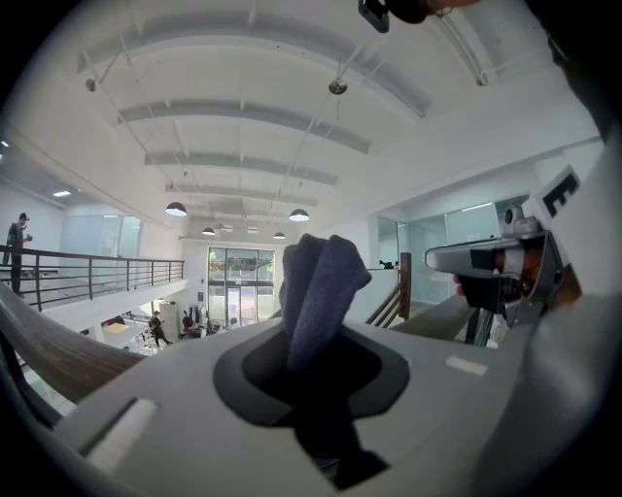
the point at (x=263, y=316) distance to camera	648.0 cm.
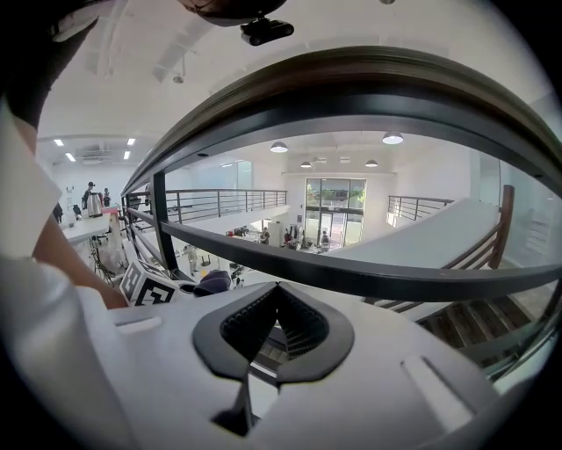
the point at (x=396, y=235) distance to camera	107.3 cm.
